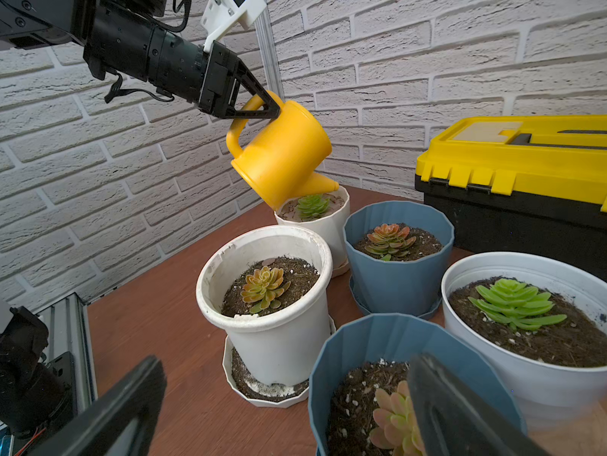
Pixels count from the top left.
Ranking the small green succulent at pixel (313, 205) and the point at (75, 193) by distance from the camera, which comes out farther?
point at (75, 193)

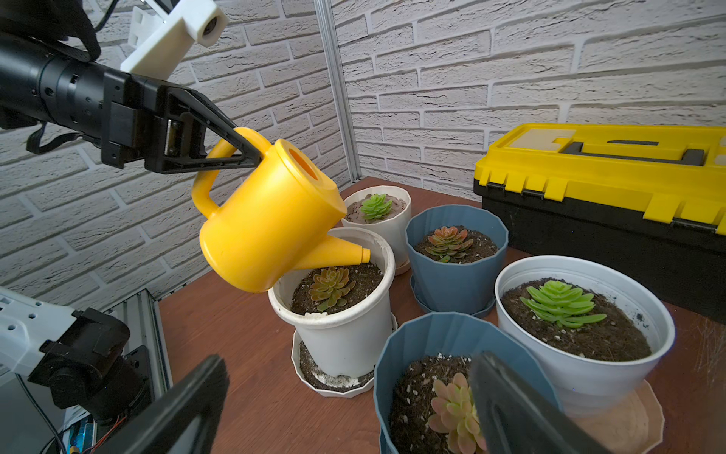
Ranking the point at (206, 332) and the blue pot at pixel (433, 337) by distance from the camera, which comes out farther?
point at (206, 332)

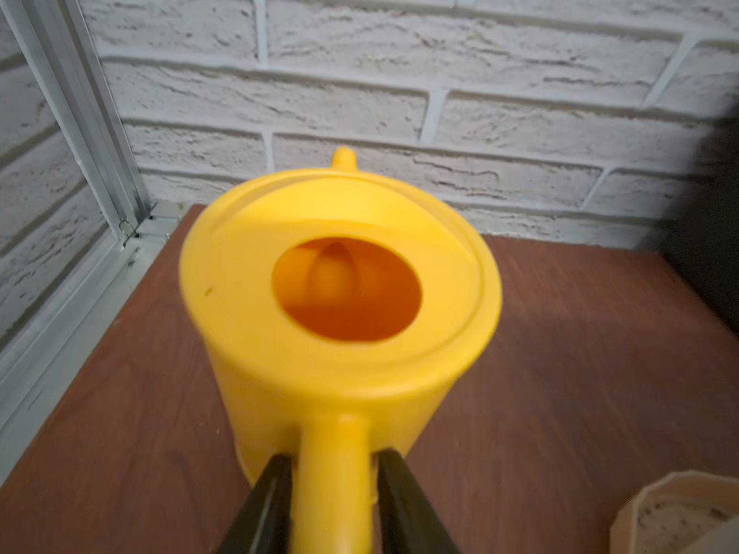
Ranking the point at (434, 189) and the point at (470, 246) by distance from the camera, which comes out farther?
point at (434, 189)

